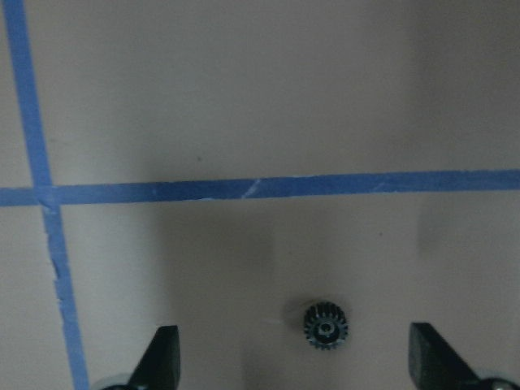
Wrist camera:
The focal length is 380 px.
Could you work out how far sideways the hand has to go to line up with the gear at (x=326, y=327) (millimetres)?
20 mm to the right.
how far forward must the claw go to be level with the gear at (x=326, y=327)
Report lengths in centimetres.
Approximately 3.2 cm.
